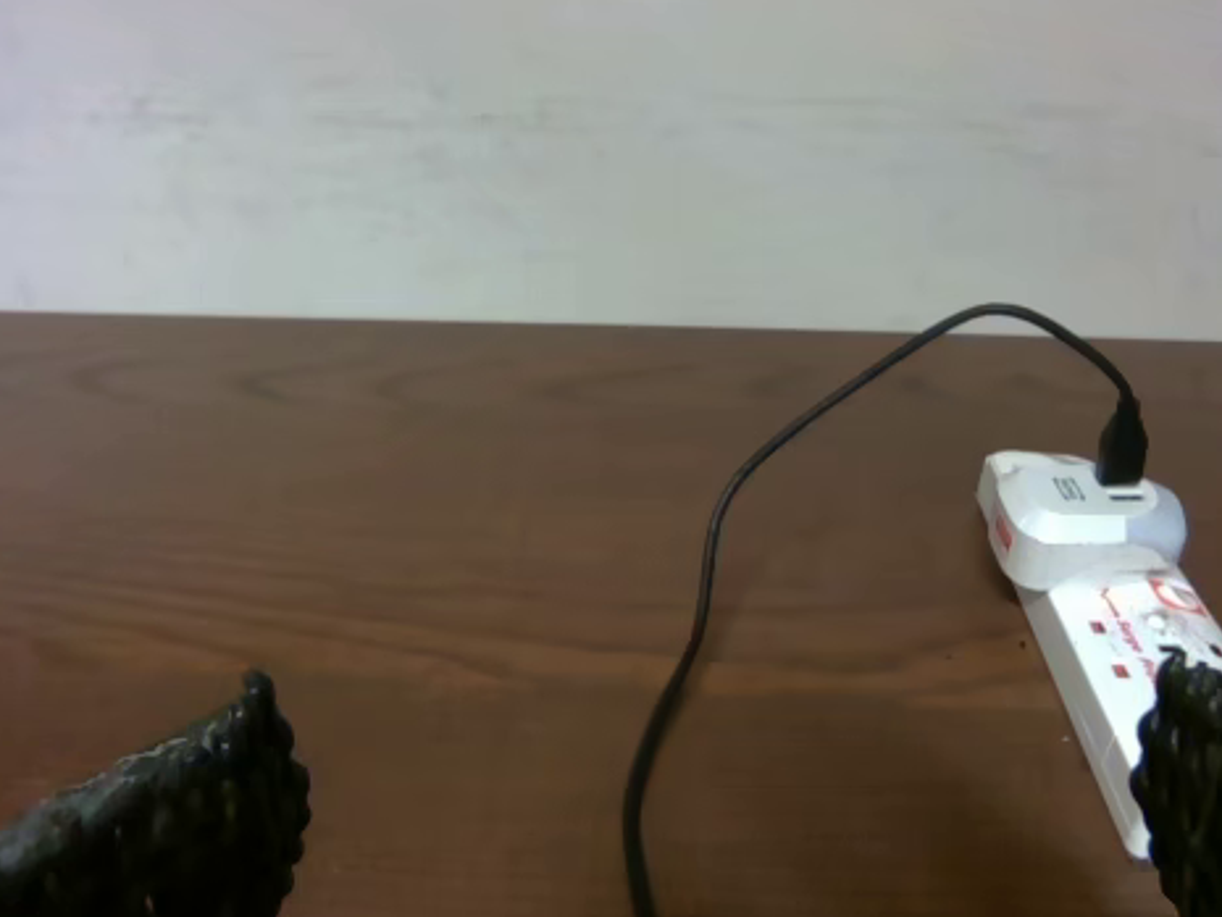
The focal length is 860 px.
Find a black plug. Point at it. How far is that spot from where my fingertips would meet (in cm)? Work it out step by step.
Where the fingertips would meet: at (702, 772), depth ≈ 9.5 cm
Black plug: at (1123, 445), depth ≈ 33.2 cm
Forward = object depth - fingertip depth = 33.2 - 9.5 = 23.7 cm
Right of the fingertips ≈ 16.4 cm
Down from the fingertips ≈ -4.0 cm
Straight-line distance = √(forward² + right² + down²) = √(23.7² + 16.4² + (-4.0)²) = 29.1 cm
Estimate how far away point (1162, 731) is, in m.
0.10
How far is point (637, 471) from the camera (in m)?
0.45
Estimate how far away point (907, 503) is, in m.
0.42
